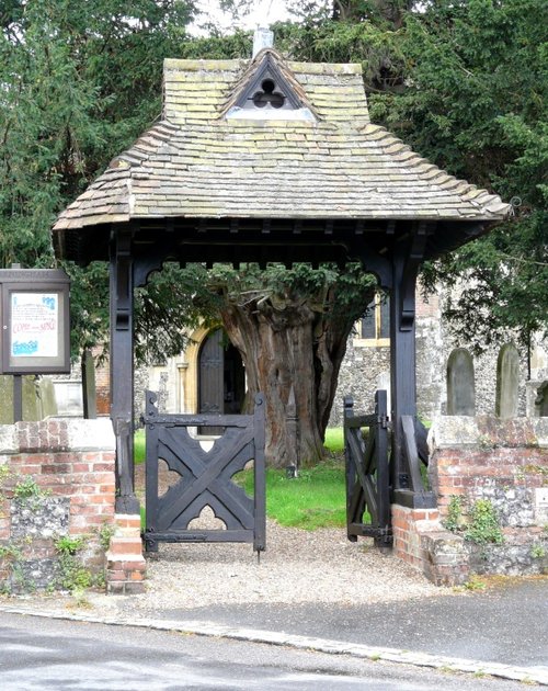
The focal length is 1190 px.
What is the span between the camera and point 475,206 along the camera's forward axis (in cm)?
1033

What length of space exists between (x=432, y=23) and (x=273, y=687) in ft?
47.3

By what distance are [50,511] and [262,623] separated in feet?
7.33

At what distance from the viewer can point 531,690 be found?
6.16m

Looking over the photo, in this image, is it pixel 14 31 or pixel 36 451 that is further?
pixel 14 31

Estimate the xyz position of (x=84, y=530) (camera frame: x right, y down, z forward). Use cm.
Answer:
(-148, 145, 936)

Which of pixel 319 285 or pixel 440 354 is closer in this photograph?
pixel 319 285

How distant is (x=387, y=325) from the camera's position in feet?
131

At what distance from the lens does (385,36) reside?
1825 centimetres

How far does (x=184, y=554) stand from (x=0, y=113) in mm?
7747

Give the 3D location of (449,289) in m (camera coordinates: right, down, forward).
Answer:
(3.04, -0.98, 20.61)

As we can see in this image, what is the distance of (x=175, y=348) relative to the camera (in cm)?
2217

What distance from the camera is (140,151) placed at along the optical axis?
10820mm

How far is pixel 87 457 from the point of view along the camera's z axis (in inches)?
370

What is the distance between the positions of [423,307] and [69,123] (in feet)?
81.4

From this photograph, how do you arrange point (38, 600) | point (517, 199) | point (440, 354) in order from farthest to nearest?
1. point (440, 354)
2. point (517, 199)
3. point (38, 600)

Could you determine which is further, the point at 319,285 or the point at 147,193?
the point at 319,285

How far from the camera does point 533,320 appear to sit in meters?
16.3

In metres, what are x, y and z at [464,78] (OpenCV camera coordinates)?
(2.61, -3.66, 16.36)

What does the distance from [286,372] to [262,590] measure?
476 inches

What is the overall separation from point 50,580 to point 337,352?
43.5ft

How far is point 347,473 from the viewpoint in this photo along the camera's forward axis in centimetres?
1197

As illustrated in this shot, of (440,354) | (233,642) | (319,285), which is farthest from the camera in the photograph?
(440,354)
